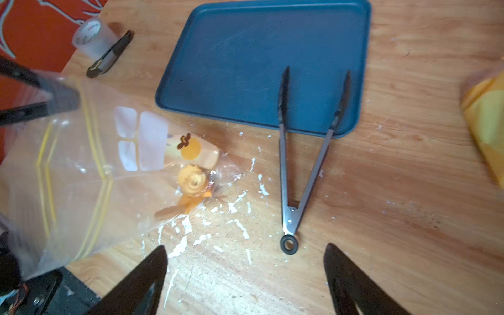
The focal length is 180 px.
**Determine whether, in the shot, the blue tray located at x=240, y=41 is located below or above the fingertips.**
above

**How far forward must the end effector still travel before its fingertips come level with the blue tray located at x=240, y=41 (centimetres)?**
36.9

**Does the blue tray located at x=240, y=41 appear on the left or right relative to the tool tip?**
left

